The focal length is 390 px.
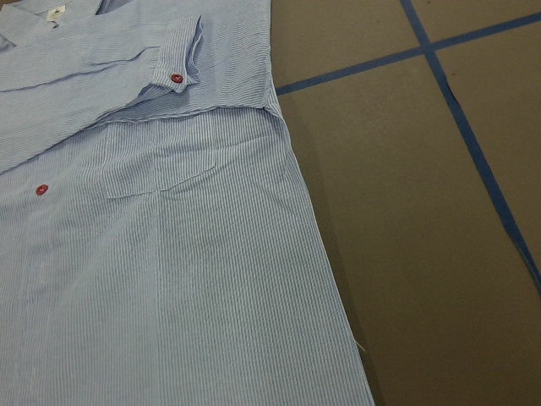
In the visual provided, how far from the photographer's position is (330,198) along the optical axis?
1.119 feet

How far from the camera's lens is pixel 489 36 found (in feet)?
1.223

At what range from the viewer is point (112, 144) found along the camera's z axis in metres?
0.407

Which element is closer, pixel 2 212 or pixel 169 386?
pixel 169 386

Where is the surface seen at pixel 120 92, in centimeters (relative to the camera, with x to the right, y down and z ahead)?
(-16.5, -11.9, 42.5)

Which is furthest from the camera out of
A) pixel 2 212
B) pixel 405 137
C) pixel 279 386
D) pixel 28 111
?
pixel 28 111

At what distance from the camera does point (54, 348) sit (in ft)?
1.095

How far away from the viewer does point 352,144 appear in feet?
1.173

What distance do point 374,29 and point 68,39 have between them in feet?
1.201

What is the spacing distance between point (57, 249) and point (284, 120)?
0.249 m

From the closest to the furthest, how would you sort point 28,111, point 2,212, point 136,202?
point 136,202 → point 2,212 → point 28,111

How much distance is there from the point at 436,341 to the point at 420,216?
9.7 cm

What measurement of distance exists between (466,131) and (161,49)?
1.071 feet

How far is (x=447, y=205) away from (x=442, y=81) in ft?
0.410

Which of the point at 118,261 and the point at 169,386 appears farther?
the point at 118,261

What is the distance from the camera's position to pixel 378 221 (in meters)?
0.325

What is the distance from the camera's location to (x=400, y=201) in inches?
12.88

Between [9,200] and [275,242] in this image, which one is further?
[9,200]

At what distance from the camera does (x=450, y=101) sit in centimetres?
35.4

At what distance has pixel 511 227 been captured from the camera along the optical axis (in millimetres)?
302

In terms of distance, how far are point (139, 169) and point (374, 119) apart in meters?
0.233

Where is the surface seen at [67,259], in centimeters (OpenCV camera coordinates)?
(-19.1, 5.4, 36.5)

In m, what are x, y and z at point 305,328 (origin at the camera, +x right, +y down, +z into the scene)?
(0.026, 0.098, 0.301)
